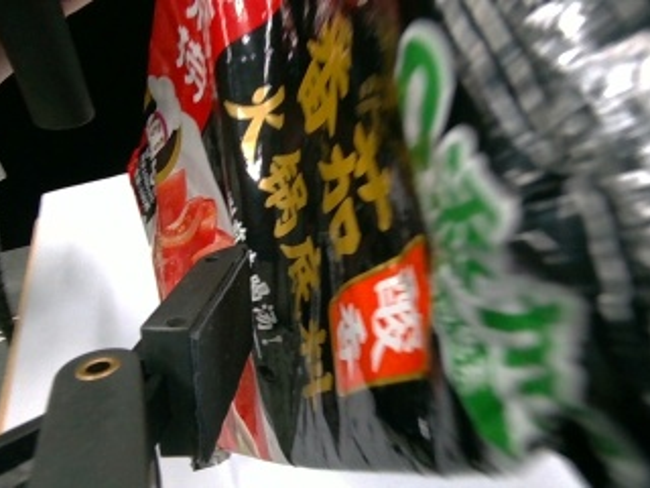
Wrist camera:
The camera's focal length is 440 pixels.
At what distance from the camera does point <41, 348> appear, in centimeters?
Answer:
27.8 cm
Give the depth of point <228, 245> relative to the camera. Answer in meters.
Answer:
0.109 m
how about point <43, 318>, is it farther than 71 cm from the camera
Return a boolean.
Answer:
false
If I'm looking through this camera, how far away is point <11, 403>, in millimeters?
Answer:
250 mm
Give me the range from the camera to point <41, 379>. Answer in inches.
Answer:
10.2 in
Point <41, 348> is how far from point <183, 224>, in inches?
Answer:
8.3 in
